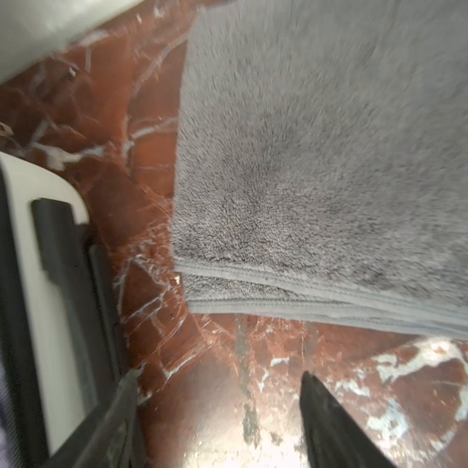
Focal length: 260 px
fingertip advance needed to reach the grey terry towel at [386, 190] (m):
0.09
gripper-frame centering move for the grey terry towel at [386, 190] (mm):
105 right / 39 up
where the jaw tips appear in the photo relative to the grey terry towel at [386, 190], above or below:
below
